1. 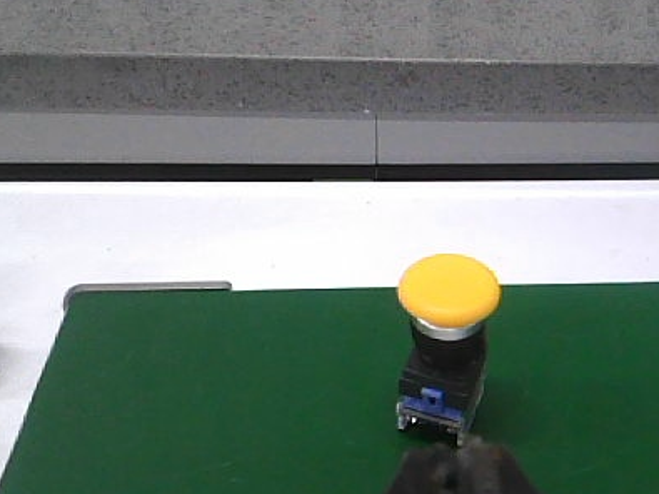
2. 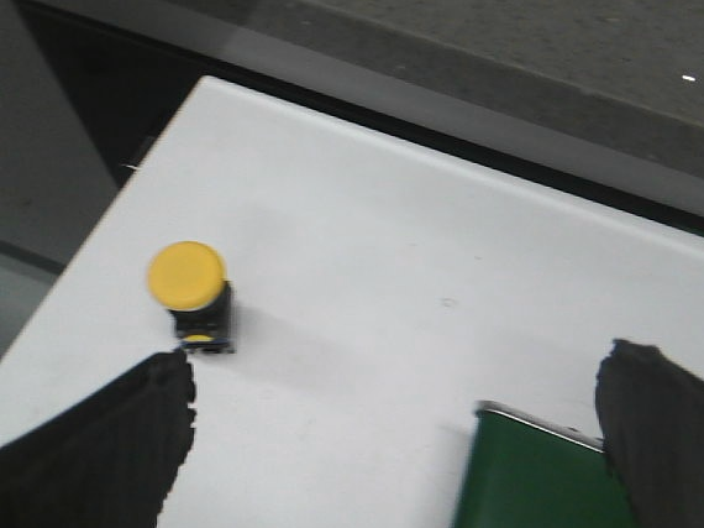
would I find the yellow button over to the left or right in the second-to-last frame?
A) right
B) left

A

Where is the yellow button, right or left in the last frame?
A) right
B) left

B

